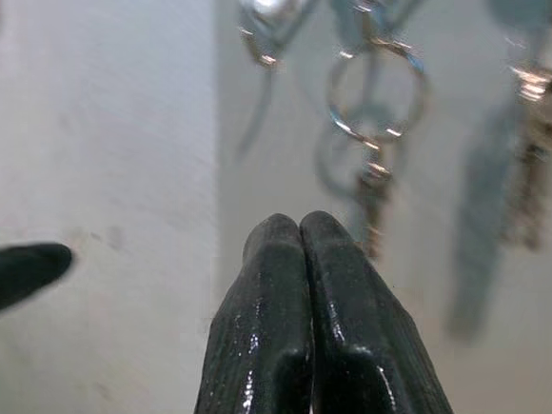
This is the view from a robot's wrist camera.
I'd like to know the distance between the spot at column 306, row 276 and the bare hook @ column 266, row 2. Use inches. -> Around 6.2in.
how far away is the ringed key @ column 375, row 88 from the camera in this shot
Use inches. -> Depth: 6.0in.
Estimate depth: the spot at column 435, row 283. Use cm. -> The camera is 15.2cm from the spot at column 435, row 283.
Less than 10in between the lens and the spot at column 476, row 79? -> Yes
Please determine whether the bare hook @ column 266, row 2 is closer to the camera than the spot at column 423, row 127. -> No
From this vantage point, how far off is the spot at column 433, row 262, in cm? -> 15.1cm.
